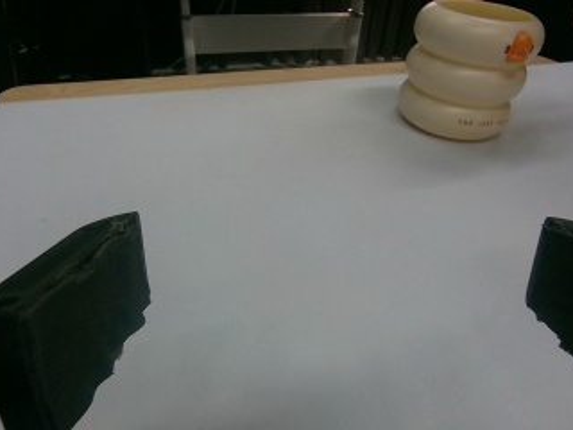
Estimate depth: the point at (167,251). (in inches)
8.6 inches
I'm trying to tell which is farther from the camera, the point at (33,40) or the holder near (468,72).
The point at (33,40)
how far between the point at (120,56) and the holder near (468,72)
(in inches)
62.1 inches
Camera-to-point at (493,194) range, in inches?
11.0 inches
